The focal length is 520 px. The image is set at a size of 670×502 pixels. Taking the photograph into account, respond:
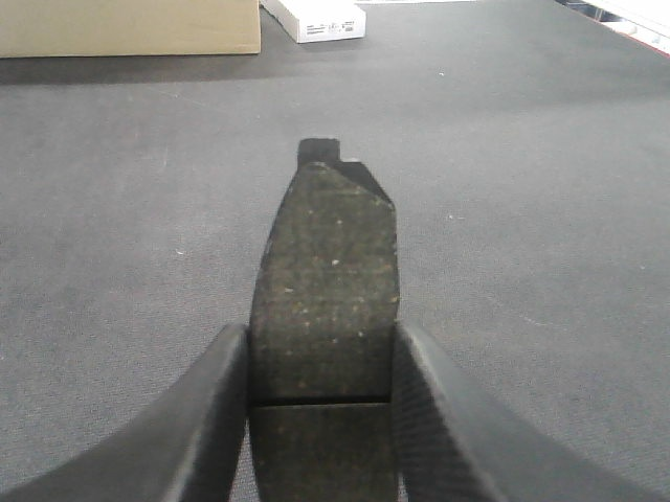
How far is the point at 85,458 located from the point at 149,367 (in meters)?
0.34

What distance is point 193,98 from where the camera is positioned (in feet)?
2.52

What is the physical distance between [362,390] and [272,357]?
0.02 m

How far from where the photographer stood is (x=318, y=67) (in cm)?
88.6

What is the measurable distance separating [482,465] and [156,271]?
16.95 inches

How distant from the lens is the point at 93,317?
1.373 feet

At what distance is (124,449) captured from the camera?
2.79 inches

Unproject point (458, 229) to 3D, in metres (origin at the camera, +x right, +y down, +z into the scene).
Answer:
(0.137, 0.001, 0.524)

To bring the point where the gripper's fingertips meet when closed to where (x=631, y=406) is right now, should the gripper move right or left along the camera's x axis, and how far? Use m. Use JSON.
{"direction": "right", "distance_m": 0.217}

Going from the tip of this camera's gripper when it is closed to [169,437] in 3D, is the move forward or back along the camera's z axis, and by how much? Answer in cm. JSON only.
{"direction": "back", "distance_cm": 4.7}

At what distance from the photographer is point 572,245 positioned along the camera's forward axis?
0.51m

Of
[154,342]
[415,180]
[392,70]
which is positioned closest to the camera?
[154,342]

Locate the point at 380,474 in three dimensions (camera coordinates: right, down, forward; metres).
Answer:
(0.014, 0.061, 0.128)

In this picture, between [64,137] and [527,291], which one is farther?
[64,137]

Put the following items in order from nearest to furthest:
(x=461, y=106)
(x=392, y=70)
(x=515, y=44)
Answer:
(x=461, y=106), (x=392, y=70), (x=515, y=44)

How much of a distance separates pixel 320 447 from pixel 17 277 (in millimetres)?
422

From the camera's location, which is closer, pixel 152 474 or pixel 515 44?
pixel 152 474

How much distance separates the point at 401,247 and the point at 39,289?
32.4 cm

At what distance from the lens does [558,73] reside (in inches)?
34.89

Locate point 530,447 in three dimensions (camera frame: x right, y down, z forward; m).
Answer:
(0.029, 0.030, 0.072)

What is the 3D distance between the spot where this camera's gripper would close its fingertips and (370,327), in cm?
1.3

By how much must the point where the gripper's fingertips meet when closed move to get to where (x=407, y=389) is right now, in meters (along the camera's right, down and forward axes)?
(0.017, 0.003, -0.015)

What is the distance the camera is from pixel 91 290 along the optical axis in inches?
17.42

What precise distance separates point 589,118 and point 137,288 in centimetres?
65.2

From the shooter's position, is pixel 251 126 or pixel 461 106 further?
pixel 461 106

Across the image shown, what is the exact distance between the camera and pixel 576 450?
13.38 inches

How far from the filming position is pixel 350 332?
0.12m
